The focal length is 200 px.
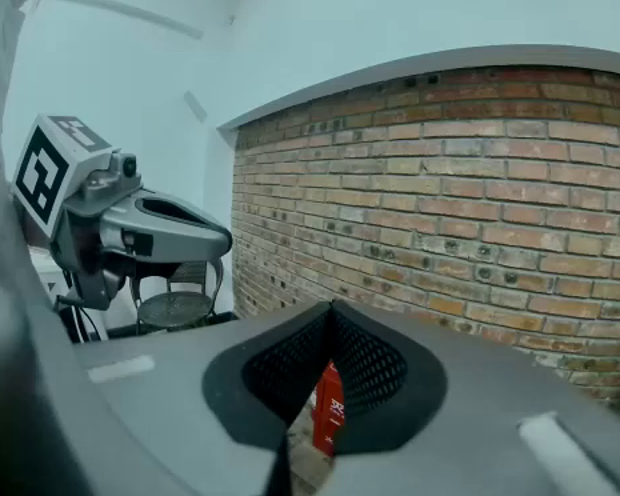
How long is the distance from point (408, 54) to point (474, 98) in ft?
0.760

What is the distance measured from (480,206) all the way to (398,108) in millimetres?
406

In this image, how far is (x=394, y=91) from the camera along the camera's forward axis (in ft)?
1.660

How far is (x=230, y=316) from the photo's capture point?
1.580 meters

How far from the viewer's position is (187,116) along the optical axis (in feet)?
3.347

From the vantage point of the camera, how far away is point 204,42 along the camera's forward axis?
87.1cm

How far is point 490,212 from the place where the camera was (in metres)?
0.413

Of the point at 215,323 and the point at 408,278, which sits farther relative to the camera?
the point at 215,323

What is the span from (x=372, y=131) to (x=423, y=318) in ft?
2.166

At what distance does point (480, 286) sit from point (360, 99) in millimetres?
748

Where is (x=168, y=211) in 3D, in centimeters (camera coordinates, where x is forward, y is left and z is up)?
(18.0, 14.2, 3.1)

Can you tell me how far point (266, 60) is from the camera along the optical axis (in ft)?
2.291

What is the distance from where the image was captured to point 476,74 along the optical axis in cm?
32.0

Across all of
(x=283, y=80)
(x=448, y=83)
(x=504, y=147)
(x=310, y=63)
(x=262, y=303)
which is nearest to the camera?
(x=504, y=147)

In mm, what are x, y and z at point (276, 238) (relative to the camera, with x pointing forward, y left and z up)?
(1047, 173, 49)

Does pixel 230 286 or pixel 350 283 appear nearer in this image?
pixel 350 283

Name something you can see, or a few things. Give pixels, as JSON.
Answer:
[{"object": "box", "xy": [328, 404]}]

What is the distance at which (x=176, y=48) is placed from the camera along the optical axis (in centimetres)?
80.2
